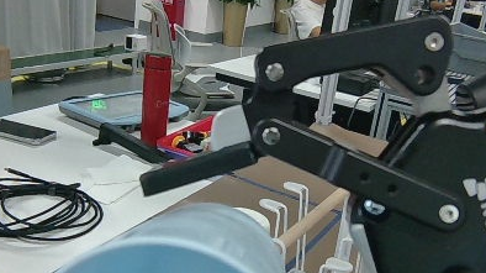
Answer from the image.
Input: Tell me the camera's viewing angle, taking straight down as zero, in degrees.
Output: 76
